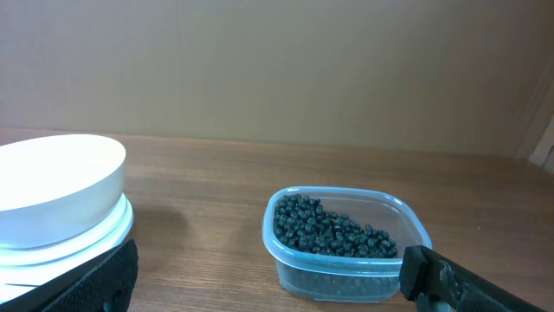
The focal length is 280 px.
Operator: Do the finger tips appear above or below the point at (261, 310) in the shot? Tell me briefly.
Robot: In the shot, the finger tips are above the point at (261, 310).
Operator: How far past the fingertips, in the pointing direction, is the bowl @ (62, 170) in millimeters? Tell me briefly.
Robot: Something like 256 millimetres.
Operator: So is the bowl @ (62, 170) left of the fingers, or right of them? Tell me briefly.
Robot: Left, no doubt.
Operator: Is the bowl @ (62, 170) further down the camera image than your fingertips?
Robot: No.
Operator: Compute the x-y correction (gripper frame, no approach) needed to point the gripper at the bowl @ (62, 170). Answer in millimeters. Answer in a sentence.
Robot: Move 284 millimetres left and 101 millimetres down.
